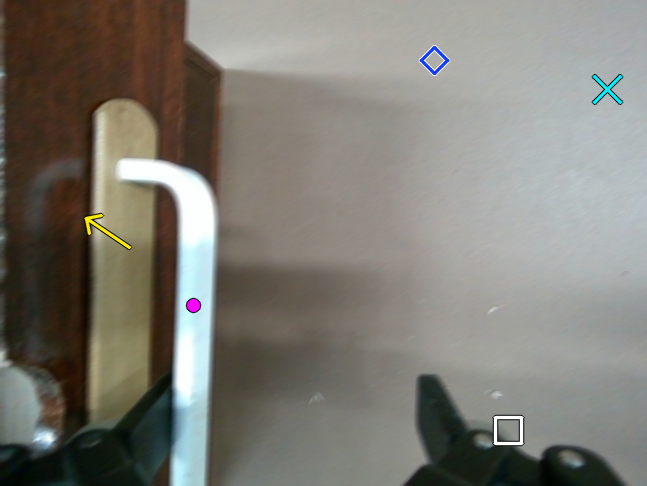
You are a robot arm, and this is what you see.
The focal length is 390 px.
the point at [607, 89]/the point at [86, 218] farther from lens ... the point at [607, 89]
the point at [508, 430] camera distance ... 0.25 m
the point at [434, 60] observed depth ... 0.25 m
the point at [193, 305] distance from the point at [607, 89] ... 0.26 m
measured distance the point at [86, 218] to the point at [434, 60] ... 0.22 m
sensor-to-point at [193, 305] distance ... 0.12 m
